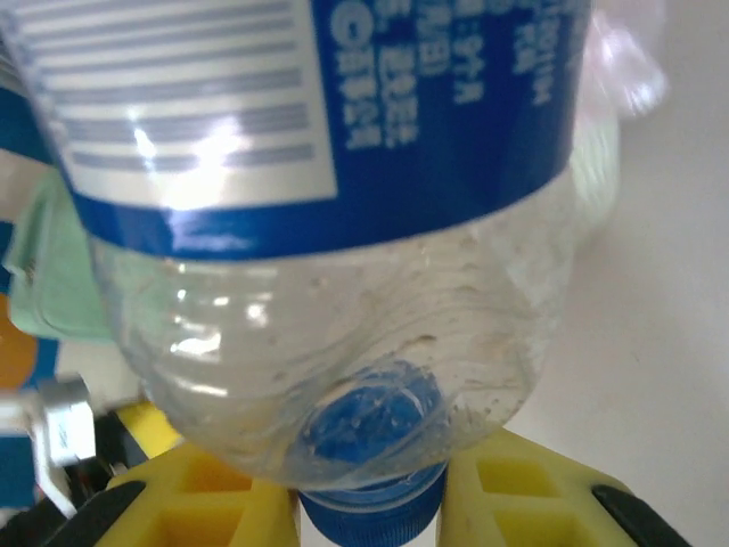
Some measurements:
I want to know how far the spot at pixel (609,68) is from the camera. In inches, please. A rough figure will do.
7 inches.

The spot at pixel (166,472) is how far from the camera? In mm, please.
67 millimetres.

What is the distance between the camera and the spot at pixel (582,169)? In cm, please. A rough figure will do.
27 centimetres.

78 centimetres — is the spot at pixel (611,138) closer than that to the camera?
Yes.

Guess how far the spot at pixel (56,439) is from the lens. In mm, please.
267 millimetres.

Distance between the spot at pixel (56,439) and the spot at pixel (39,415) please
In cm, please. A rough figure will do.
2 centimetres.

